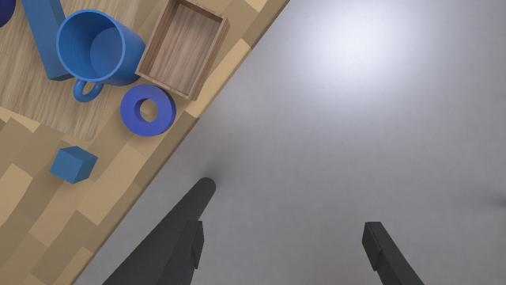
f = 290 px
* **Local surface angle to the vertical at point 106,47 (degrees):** 90
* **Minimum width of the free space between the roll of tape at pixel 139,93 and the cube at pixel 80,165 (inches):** 3
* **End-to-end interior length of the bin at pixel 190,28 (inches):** 4
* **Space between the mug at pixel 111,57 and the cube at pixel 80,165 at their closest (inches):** 3
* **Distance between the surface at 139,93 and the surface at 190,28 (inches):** 4
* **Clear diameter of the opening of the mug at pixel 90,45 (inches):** 3
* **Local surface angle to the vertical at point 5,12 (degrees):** 2
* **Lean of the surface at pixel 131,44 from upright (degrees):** 0
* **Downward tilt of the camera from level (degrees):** 84
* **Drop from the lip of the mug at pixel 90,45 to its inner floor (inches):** 2
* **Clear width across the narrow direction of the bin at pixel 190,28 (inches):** 3
